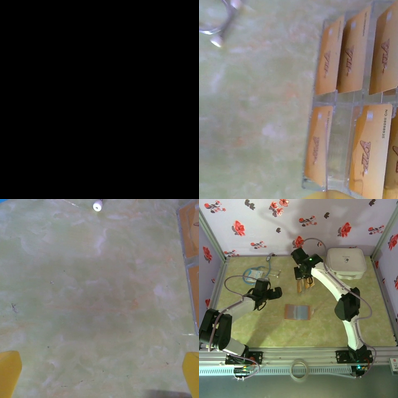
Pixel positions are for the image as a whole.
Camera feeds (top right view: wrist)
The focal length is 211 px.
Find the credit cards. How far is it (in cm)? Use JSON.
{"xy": [389, 51], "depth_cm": 19.3}
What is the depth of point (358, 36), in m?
0.216
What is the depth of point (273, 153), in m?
0.272
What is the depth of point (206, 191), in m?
0.272
